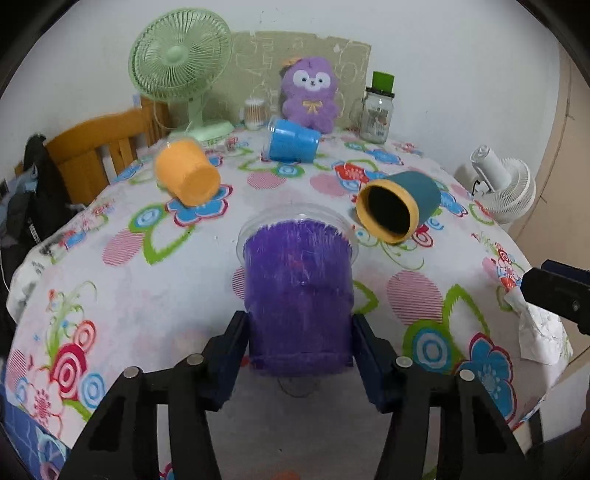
[request] From where this photo was taken, how far away is the counter near x=155, y=295?
[A] 52.2 cm [B] 15.5 cm [C] 28.4 cm
[reply] B
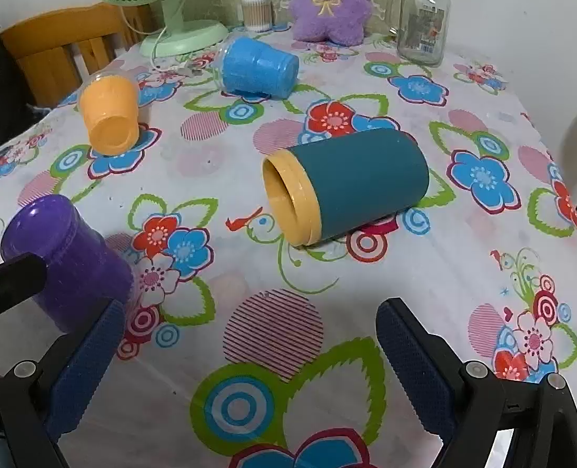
[request] From where this photo was taken, how far away is the spot at x=280, y=96?
[A] 60.9 cm [B] 34.3 cm
[reply] B
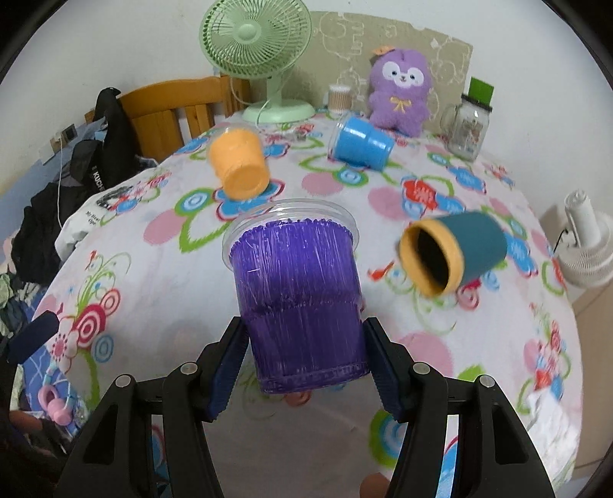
[request] From where this photo was taken, how far away is the purple cup near x=299, y=299?
[A] 29.4 cm [B] 9.1 cm [C] 52.7 cm [D] 16.4 cm
[reply] B
